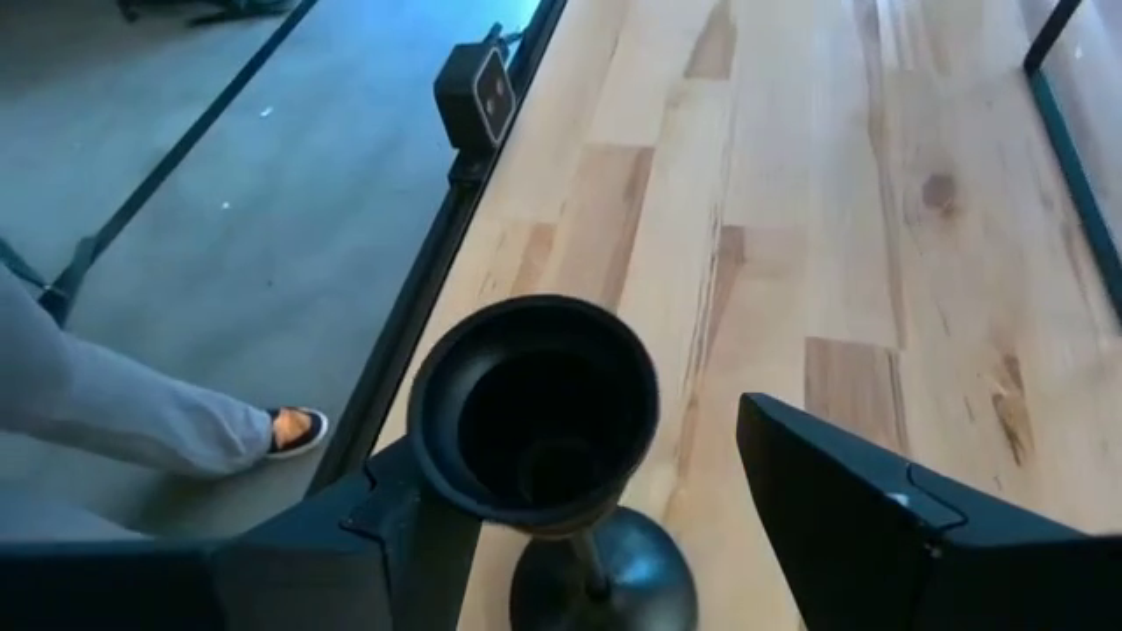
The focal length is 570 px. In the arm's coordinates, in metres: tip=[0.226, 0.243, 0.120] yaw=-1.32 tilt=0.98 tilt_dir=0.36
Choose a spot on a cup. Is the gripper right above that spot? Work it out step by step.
Cup: at (532, 412)
Spot straight below the gripper: (627, 412)
Gap right in the image ~ -0.015 m
Gap up in the image ~ -0.006 m
Image right, in the arm's axes = (cos(yaw), sin(yaw)) = (cos(-1.32), sin(-1.32)) = (0.248, -0.969)
Image up, in the arm's axes = (-sin(yaw), cos(yaw)) = (0.969, 0.248)
Move = gap right * image right + gap up * image up = -0.015 * (0.248, -0.969) + (-0.006) * (0.969, 0.248) = (-0.010, 0.013) m
Goal = tip + move = (0.226, 0.243) + (-0.010, 0.013) = (0.216, 0.256) m
Length of the move = sqrt((-0.010)**2 + 0.013**2) = 0.016 m
Lined up (within 0.02 m)? 0.016 < 0.02, so yes
